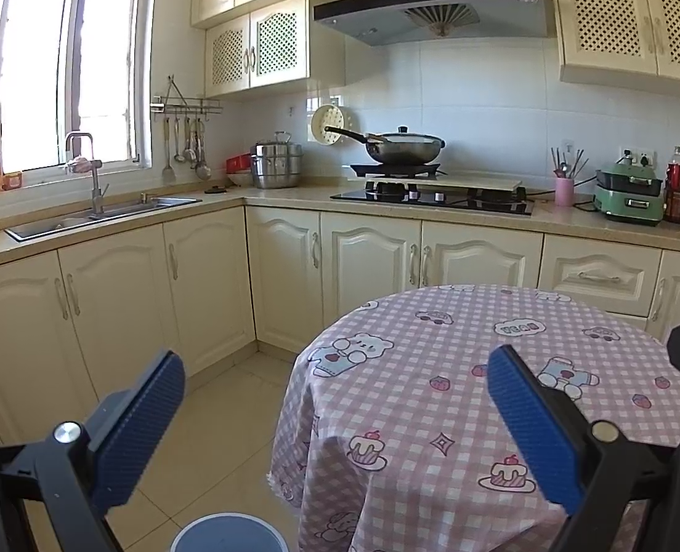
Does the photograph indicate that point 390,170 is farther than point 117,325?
Yes

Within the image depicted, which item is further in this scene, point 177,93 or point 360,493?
point 177,93

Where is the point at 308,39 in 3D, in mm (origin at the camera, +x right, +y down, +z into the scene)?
(-145, -1090, 1510)

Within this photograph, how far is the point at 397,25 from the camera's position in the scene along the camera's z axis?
53.29 inches

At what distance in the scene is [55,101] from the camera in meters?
1.302

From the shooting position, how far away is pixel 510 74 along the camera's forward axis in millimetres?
1380

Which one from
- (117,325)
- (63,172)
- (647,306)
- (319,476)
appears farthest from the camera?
(63,172)

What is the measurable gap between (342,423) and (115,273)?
108.1cm

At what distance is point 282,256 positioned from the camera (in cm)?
159.4

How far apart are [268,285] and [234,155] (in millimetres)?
982

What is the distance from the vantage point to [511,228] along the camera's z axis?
1070 millimetres

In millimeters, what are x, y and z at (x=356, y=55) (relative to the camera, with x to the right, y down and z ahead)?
(92, -1136, 1723)

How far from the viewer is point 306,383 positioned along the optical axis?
0.501 m

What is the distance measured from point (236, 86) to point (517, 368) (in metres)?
2.095

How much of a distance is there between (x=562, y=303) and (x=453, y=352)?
0.301 metres

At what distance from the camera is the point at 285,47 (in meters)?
1.581

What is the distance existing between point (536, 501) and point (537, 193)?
1.486m

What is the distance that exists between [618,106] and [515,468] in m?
1.596

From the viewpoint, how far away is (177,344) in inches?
55.86

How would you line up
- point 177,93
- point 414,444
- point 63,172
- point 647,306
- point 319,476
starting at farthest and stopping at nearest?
point 177,93 > point 63,172 > point 647,306 > point 319,476 > point 414,444

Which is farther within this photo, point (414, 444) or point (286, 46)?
point (286, 46)

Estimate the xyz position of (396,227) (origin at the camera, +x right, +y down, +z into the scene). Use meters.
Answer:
(0.195, -0.165, 1.278)

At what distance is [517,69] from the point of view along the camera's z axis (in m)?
1.357
